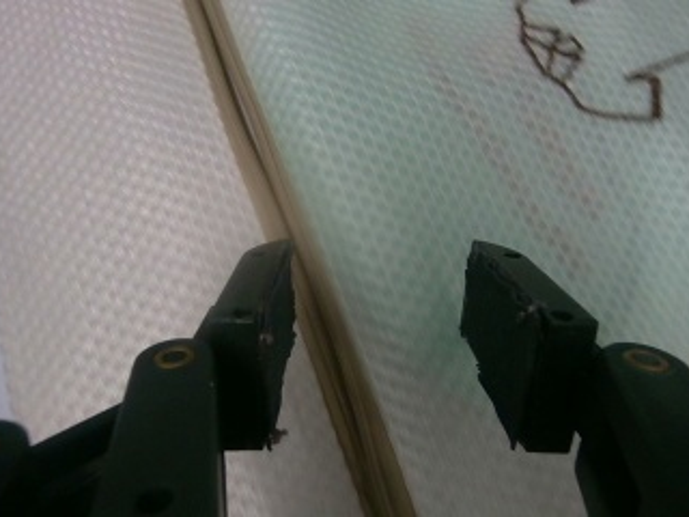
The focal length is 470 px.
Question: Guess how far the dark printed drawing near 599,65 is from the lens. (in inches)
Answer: Roughly 6.6 inches.

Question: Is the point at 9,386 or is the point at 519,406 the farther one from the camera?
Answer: The point at 9,386.

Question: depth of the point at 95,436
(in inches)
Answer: Roughly 2.5 inches.

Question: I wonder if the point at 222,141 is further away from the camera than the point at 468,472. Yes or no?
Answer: Yes.

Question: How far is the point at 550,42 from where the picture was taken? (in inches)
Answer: Roughly 6.7 inches.

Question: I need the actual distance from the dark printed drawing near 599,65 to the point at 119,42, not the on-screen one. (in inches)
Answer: Roughly 6.7 inches.

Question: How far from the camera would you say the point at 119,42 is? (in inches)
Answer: Roughly 6.4 inches.

